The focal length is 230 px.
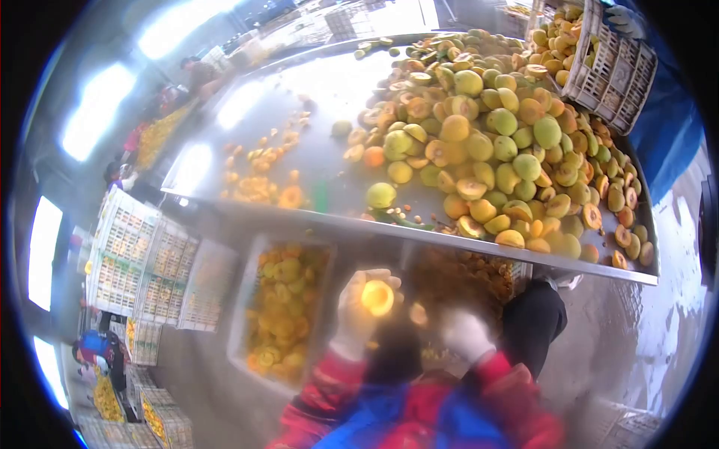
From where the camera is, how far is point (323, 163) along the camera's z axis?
703mm

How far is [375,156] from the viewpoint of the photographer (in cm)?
56.0

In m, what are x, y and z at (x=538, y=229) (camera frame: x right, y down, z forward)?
(0.326, -0.004, 0.350)

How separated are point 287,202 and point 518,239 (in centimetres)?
55.9

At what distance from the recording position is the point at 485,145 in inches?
15.99

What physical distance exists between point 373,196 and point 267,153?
50.7cm

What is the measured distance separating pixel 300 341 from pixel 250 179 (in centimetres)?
57.2

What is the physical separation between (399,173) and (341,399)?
1.594ft

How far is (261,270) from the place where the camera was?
792 millimetres

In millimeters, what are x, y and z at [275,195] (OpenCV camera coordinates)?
(-277, -112, 658)

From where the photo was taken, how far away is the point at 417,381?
358mm

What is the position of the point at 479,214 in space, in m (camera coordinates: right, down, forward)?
(0.223, -0.036, 0.417)

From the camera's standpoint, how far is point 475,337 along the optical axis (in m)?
0.33

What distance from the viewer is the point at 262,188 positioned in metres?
0.68

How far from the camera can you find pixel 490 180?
1.365 feet

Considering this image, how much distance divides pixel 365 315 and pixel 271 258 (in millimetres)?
559

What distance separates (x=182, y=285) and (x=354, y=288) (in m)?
1.01

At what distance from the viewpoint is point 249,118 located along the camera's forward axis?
140.6cm
